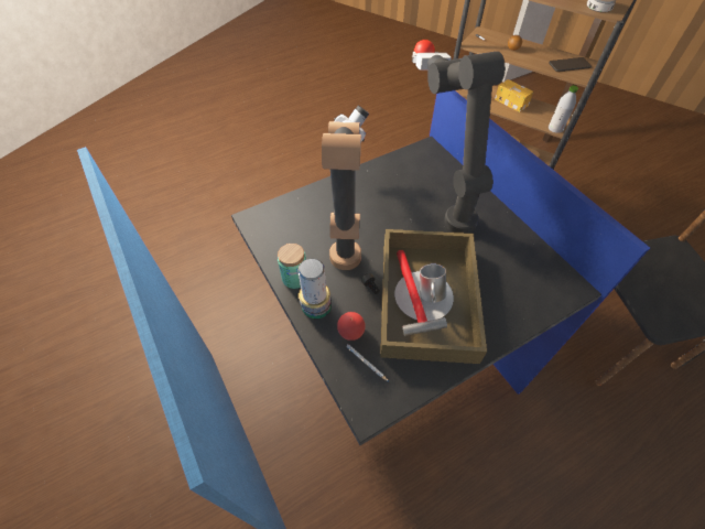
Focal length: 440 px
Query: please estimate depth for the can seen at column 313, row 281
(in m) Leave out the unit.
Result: 1.08
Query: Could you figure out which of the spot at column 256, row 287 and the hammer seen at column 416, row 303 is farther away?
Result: spot at column 256, row 287
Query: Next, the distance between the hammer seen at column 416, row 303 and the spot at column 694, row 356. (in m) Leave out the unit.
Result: 1.52
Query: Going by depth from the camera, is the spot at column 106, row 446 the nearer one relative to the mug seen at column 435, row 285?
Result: no
